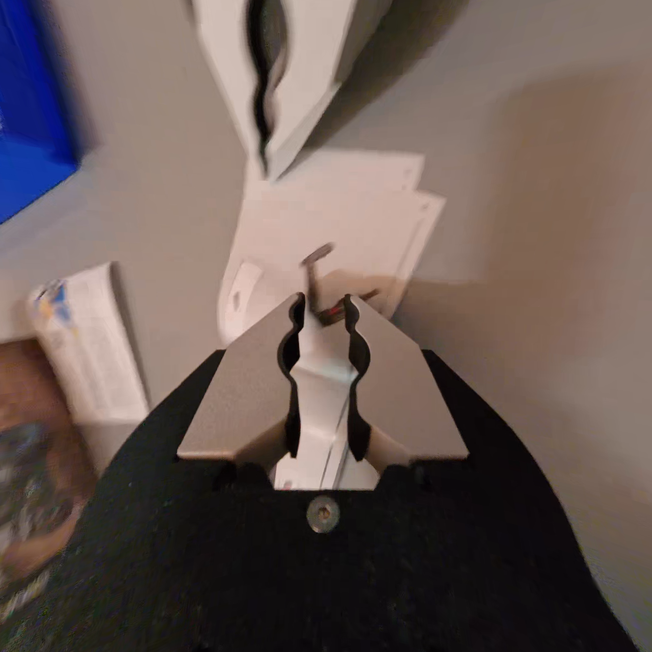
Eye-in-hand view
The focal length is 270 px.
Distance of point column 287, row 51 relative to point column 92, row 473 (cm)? 37.8 cm
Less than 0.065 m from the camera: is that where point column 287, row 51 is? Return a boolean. false
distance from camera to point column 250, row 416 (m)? 0.072 m
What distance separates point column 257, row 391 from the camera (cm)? 8.0 cm
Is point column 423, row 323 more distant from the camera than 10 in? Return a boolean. false
